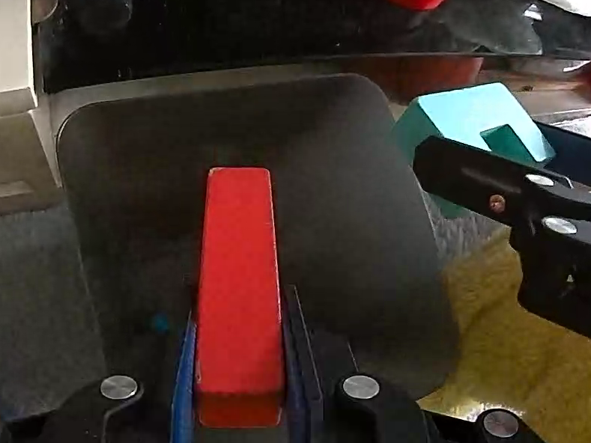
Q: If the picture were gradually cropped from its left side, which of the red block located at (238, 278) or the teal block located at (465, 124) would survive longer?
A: The teal block.
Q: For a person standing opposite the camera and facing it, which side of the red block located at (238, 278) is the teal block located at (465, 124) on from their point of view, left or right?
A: Left.
